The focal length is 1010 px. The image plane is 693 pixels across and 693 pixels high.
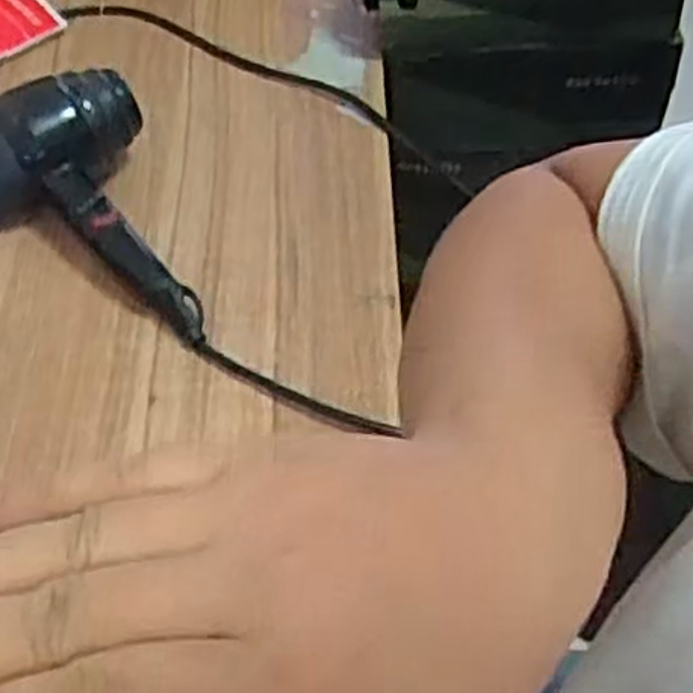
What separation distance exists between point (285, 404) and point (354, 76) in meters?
0.36

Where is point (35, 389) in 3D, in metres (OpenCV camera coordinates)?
(-0.209, 0.029, 0.668)

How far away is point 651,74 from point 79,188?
540 mm

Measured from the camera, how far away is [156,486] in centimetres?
21.8

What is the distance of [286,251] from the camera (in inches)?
29.66

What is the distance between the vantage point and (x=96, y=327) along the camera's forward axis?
2.336ft

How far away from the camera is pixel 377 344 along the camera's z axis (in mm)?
694

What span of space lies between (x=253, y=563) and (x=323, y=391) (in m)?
0.47

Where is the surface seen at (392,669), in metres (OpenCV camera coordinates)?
(0.009, 0.061, 0.193)

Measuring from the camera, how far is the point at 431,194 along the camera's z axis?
1.05m

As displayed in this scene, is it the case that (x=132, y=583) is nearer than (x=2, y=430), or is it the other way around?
(x=132, y=583)

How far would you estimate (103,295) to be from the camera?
2.359 feet

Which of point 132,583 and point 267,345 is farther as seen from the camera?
point 267,345

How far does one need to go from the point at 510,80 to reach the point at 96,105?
0.40 m

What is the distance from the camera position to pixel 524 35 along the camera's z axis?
35.22 inches

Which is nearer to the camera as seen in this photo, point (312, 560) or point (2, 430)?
point (312, 560)

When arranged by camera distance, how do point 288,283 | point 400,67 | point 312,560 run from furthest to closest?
1. point 400,67
2. point 288,283
3. point 312,560

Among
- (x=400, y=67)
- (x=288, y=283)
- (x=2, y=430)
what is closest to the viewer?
(x=2, y=430)

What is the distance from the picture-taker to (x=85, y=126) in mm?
753

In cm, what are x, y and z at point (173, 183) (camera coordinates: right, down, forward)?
(-13.8, -12.9, 79.6)

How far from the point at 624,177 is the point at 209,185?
0.49 metres

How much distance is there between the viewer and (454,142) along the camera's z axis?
1007mm
